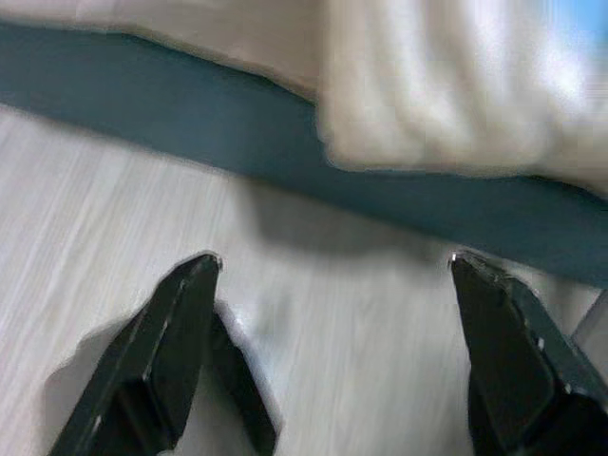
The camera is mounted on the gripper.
The camera sees point 490,278 at a depth of 9 cm.
For point 298,304 versus point 257,53, the deeper object is point 298,304.
The actual distance between point 167,184 and the pale floor at 115,209 is close to 6 cm.
The camera is separated from point 167,184 by 45 cm.
The distance from the camera to point 365,429 is 43 cm.
From where the picture was taken, point 49,268 is about 40 cm away.
Seen from the camera, the pale floor at 115,209 lies at a depth of 43 cm.
